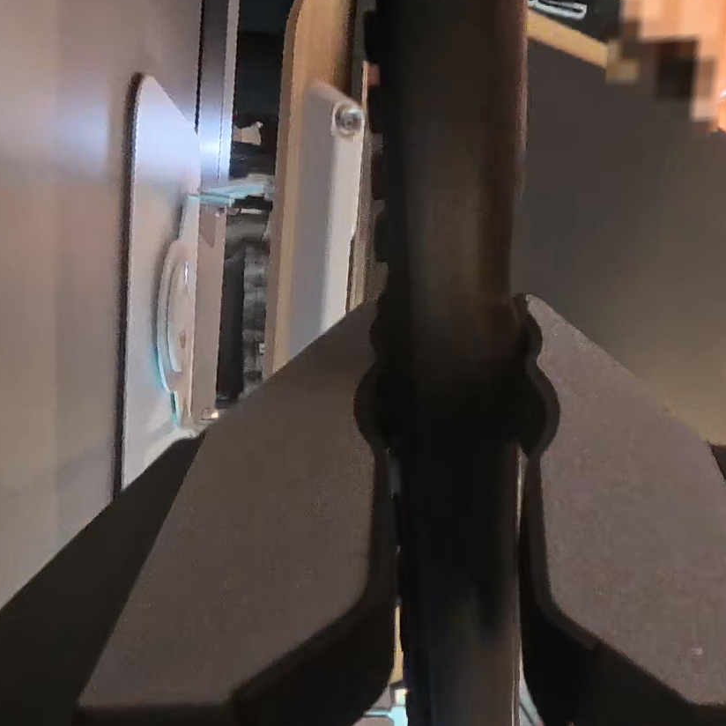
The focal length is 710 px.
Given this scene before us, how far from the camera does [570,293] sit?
0.39 metres

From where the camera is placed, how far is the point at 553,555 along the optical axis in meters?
0.08

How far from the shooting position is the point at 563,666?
0.227ft

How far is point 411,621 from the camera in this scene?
116mm

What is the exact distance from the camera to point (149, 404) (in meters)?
0.38

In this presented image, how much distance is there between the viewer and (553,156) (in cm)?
36.5

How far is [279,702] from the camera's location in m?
0.07

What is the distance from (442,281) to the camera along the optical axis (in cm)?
10.0
